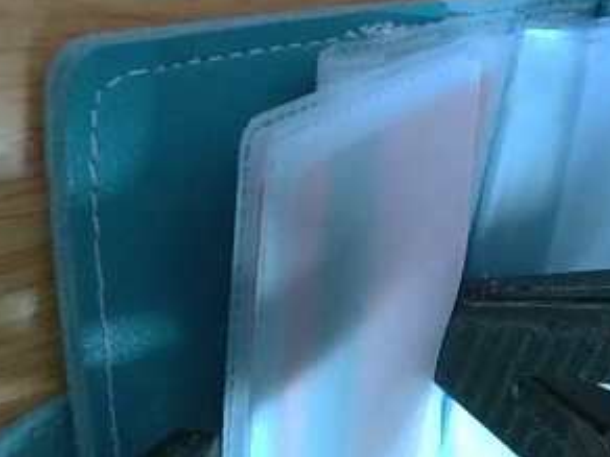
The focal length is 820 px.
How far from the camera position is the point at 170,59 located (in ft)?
0.279

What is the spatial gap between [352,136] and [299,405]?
0.035m

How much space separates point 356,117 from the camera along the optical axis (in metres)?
0.093

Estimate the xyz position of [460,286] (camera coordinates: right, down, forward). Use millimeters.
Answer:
(27, 10, 142)

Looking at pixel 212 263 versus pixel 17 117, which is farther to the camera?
pixel 212 263

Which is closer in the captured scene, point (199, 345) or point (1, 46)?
point (1, 46)

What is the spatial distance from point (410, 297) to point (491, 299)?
0.077ft

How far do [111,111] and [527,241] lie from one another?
9.1 centimetres

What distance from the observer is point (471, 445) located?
0.159m

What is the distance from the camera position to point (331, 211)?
0.312 ft

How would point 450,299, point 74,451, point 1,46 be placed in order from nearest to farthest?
point 1,46, point 74,451, point 450,299

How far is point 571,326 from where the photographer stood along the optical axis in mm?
124

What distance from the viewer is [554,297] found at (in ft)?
0.440

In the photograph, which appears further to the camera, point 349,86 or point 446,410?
point 446,410

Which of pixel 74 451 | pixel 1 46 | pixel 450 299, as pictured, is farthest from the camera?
pixel 450 299

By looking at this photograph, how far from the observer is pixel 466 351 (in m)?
0.133

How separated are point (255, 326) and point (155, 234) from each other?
0.59 inches

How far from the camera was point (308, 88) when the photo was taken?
0.100 meters

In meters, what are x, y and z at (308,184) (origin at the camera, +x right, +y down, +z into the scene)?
(0.001, -0.005, 0.089)

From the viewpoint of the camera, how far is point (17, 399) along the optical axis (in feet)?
0.306

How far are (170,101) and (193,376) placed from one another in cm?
3.7

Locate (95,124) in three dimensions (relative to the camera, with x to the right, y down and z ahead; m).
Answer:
(-0.020, -0.010, 0.082)
